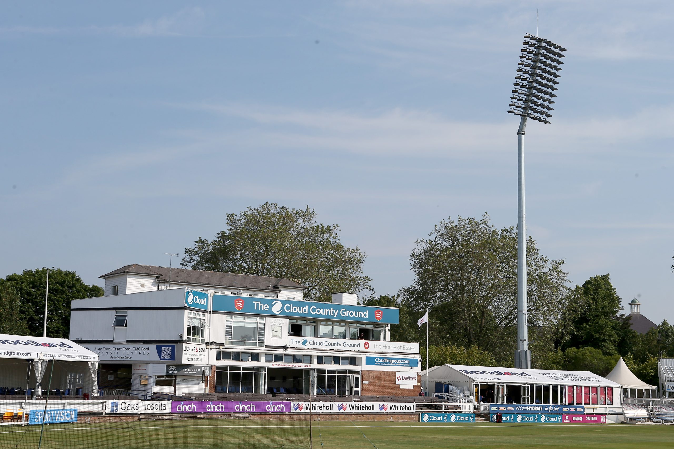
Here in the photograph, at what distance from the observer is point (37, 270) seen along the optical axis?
3071 inches

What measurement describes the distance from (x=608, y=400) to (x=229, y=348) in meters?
35.9

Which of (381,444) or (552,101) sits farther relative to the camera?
(552,101)

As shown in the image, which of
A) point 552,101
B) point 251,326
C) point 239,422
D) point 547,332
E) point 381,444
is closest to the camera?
point 381,444

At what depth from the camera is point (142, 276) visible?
5791 cm

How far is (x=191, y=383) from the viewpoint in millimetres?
49062

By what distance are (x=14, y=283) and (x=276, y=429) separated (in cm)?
5041

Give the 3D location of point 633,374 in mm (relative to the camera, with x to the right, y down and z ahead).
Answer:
(28815, 14644, 70625)

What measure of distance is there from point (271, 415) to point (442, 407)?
15342 mm

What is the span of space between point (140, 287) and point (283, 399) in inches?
655

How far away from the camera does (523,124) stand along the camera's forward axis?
66.6 metres

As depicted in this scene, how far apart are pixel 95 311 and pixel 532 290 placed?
155ft

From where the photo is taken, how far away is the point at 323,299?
258 ft

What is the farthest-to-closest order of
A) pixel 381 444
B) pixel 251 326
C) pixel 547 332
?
pixel 547 332
pixel 251 326
pixel 381 444

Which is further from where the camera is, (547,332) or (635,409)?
(547,332)

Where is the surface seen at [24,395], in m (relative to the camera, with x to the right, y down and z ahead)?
(-15.60, 8.56, 36.22)

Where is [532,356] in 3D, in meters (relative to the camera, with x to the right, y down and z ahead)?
(21.07, 14.23, 78.19)

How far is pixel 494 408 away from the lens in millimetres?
54281

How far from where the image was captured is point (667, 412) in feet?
199

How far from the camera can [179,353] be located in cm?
4734

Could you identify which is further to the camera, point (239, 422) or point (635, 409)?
point (635, 409)

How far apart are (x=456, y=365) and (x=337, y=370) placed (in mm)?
11931

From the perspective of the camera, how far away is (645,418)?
197ft
